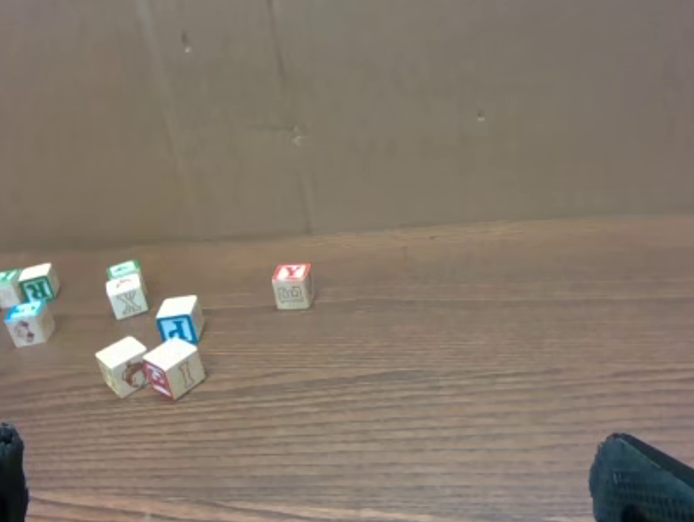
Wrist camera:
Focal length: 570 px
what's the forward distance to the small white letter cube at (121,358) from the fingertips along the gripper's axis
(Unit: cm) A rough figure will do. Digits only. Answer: 28
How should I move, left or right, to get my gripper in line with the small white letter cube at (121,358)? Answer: left
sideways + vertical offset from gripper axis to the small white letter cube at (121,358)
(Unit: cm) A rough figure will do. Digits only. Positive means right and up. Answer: (-15, -18)
